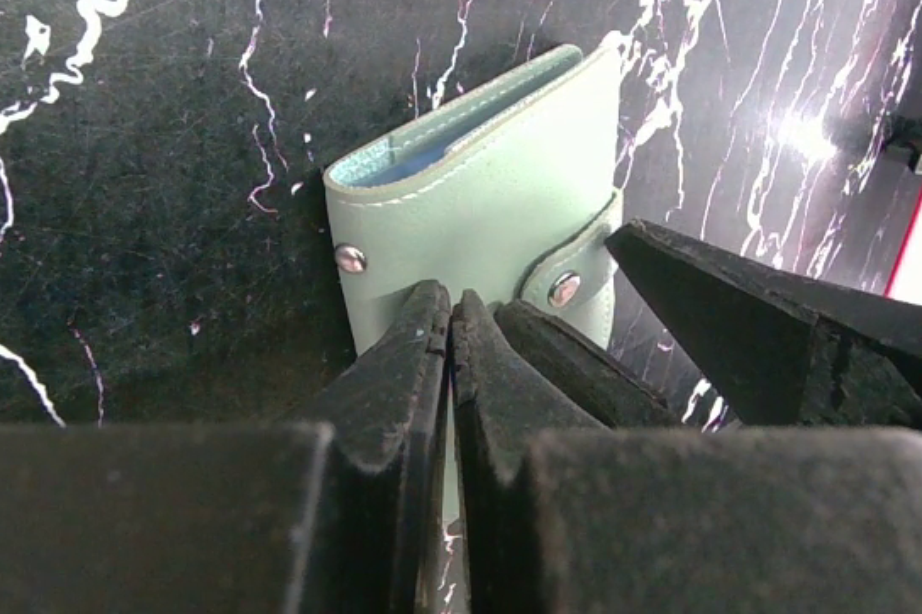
1. how far to the sage-green card holder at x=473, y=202 from the fingertips
A rough figure will do.
2 cm
